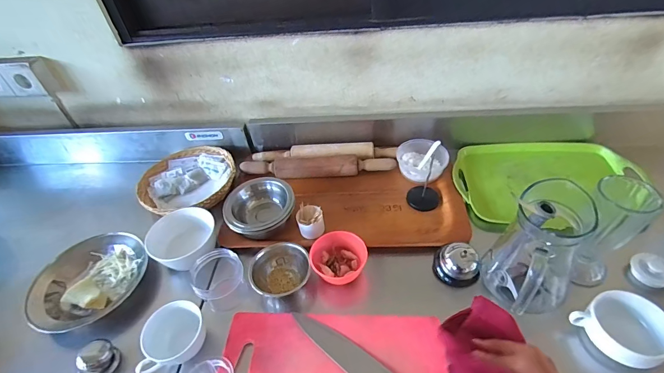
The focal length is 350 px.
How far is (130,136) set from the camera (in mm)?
954

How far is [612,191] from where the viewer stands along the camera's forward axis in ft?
1.696

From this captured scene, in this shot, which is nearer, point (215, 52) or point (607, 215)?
point (607, 215)

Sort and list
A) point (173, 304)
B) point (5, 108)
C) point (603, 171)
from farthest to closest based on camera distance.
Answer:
point (5, 108) → point (603, 171) → point (173, 304)

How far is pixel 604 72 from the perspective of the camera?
0.776 meters

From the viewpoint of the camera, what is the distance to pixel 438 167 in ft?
2.673

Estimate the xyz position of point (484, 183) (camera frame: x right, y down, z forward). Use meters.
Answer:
(0.349, -0.007, 0.805)

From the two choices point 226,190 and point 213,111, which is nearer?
point 226,190

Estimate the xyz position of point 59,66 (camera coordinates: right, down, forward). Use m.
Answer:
(-0.702, -0.310, 0.906)

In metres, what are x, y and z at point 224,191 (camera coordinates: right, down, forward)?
(-0.255, 0.011, 0.834)

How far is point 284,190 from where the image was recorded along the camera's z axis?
0.753m

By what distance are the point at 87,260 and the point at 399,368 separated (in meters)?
0.678

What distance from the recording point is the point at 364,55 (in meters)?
0.793

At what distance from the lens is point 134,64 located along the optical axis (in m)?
0.879

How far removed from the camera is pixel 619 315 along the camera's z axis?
53.4 centimetres

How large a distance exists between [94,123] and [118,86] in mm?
196

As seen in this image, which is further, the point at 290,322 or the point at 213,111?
the point at 213,111

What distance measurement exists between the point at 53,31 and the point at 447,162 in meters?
1.000

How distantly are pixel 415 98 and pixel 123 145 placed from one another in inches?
31.40

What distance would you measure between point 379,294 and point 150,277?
888mm

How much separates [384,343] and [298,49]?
629 mm

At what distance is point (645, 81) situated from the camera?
78.2 centimetres

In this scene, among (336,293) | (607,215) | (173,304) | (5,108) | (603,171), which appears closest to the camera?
(607,215)
